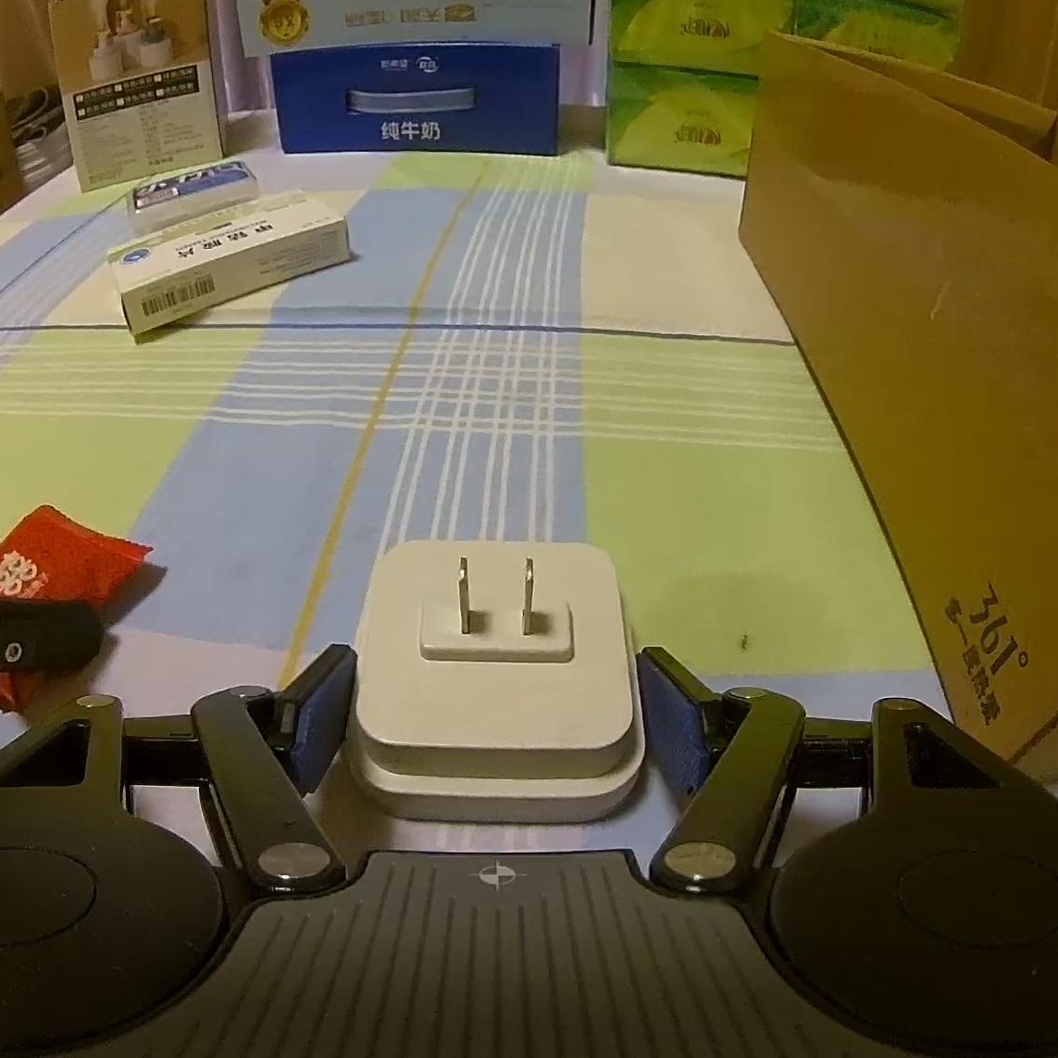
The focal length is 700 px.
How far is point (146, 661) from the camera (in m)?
0.168
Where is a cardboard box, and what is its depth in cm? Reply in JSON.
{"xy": [130, 36], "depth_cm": 39.8}
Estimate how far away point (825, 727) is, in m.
0.087
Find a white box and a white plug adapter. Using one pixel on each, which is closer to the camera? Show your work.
White box: pixel (228, 254), depth ≈ 30.2 cm
White plug adapter: pixel (495, 692), depth ≈ 11.9 cm
Depths: 11.9 < 30.2
Closer: white plug adapter
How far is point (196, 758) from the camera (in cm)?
8.0
